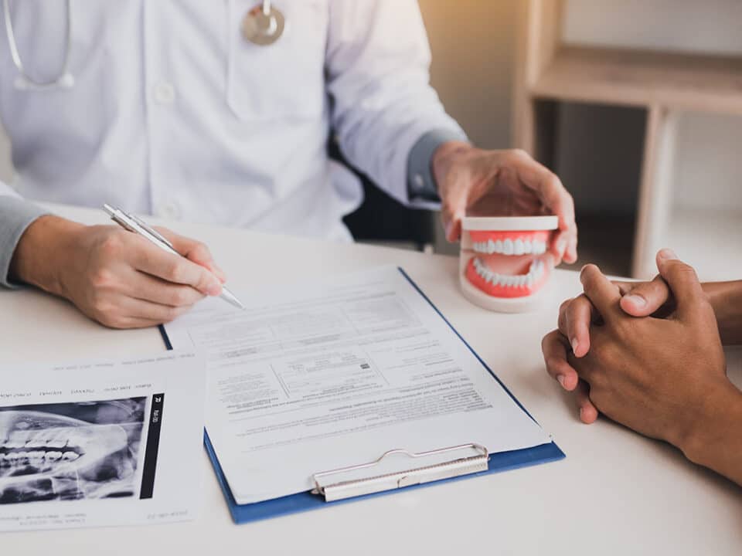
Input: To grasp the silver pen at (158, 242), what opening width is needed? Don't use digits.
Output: nine millimetres
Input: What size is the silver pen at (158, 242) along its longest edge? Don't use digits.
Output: one hundred thirty-seven millimetres
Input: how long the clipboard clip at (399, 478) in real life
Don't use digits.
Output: one hundred fifteen millimetres
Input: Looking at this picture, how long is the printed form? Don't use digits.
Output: two hundred seventy-eight millimetres
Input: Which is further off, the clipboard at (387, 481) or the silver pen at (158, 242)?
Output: the silver pen
